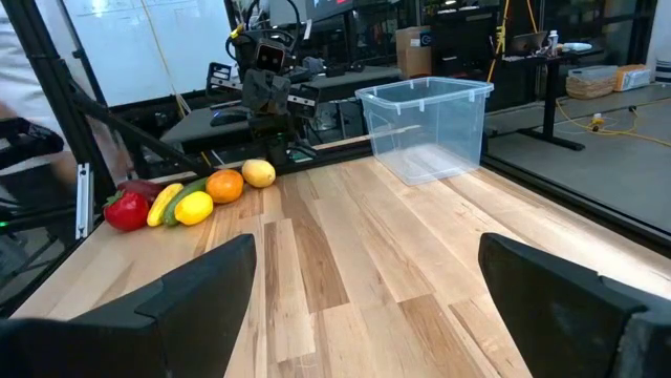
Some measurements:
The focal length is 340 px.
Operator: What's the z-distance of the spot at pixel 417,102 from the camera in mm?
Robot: 517
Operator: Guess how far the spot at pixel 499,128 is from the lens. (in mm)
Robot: 3541
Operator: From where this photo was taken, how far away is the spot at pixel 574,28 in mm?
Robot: 3439
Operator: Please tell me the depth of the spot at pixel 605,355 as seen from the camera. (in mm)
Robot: 63
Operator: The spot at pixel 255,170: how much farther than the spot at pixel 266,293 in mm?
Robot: 277
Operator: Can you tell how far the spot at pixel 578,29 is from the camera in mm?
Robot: 3451
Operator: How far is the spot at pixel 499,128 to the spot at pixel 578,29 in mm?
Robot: 1265
